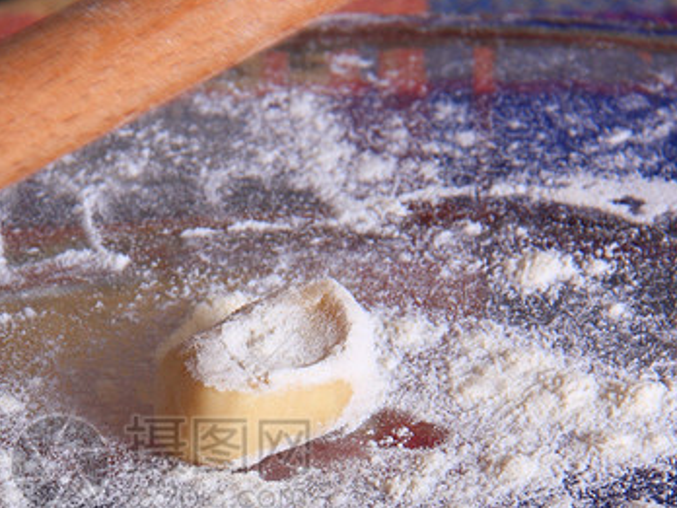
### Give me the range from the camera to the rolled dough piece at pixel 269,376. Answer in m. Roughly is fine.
0.25 metres, roughly.

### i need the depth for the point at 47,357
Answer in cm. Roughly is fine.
It's 27 centimetres away.

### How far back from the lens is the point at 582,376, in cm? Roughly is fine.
That's 26 centimetres.

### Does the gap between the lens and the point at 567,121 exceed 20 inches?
No.

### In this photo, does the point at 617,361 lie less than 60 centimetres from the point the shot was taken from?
Yes.

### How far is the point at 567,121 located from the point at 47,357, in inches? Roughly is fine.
Just about 4 inches.

